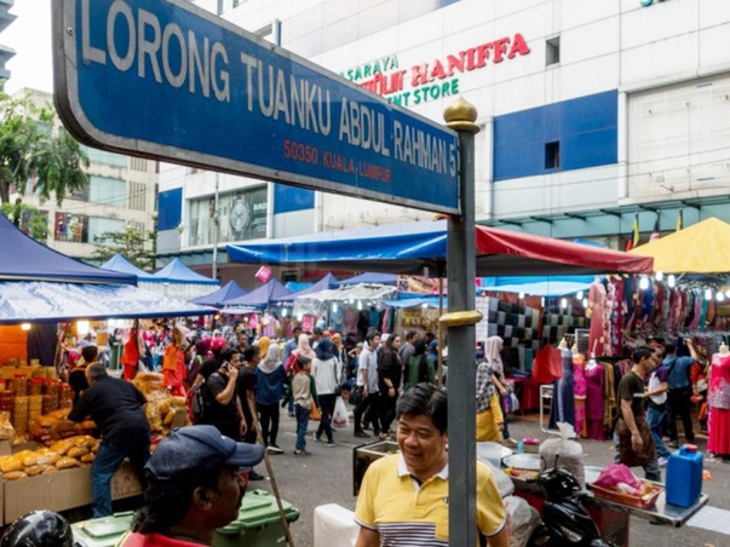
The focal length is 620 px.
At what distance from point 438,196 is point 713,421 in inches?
373

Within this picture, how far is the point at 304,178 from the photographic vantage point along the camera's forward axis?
1459 mm

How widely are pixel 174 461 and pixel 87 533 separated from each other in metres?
2.73

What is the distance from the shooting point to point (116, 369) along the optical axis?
69.3 feet

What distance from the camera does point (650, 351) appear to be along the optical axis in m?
6.85

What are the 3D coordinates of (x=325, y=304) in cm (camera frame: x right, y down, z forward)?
(-129, 99, 1991)

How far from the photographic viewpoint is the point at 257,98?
1364 mm

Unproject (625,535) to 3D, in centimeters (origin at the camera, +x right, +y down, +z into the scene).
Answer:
(205, 206, 482)

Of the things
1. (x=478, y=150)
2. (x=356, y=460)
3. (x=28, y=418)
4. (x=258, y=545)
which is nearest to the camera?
(x=258, y=545)

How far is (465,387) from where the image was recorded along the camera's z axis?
1.80m

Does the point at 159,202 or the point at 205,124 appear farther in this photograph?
the point at 159,202

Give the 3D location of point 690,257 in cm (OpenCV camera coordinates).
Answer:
(542, -27, 1019)

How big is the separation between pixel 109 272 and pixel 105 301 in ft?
3.15

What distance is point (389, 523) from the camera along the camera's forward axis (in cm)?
266

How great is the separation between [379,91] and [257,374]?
17.9 m

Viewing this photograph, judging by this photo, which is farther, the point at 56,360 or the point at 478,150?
the point at 478,150

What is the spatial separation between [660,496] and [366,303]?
1337 centimetres

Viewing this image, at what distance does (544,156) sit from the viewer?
19.9 m

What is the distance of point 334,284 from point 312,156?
18.4 meters

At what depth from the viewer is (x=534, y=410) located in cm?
1354

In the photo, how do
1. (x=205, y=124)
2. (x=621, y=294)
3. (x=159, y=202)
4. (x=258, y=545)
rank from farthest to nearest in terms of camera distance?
(x=159, y=202) > (x=621, y=294) > (x=258, y=545) > (x=205, y=124)

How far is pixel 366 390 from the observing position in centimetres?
1124

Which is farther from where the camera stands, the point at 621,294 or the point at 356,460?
the point at 621,294
